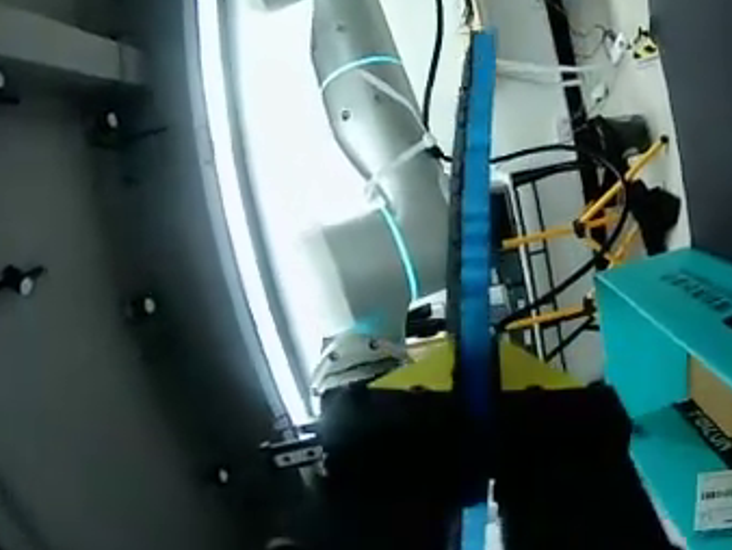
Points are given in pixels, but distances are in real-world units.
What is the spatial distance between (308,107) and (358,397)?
3.132 m

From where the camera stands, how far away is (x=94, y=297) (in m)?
2.726

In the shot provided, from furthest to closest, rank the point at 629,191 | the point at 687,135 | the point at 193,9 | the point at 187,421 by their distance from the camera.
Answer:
the point at 187,421, the point at 193,9, the point at 629,191, the point at 687,135

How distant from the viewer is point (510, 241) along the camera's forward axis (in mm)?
2352

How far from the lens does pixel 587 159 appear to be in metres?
2.702

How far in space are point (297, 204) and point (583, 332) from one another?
228.5 centimetres

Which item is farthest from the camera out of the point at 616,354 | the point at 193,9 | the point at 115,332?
the point at 115,332

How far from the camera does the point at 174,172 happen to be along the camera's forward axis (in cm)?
304.4

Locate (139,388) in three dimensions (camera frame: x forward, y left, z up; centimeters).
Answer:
(299.4, 168.0, -89.0)

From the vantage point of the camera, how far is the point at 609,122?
1989 mm

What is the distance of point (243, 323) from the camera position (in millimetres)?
3140

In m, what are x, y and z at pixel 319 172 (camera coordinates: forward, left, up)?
(3.076, 0.329, 0.690)

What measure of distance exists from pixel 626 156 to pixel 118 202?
3386mm

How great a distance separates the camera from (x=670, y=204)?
186.1 cm

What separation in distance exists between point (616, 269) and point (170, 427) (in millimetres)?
3476

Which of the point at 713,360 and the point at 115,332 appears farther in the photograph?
the point at 115,332

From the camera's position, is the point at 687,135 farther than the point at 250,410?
No

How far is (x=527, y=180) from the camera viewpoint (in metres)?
2.639

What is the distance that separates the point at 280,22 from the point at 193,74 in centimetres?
72.4

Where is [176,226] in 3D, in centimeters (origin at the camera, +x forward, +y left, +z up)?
(315.5, 140.7, 29.0)

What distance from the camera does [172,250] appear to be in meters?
3.211

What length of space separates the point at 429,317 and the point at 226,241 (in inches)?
55.90

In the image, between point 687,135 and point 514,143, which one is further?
point 514,143
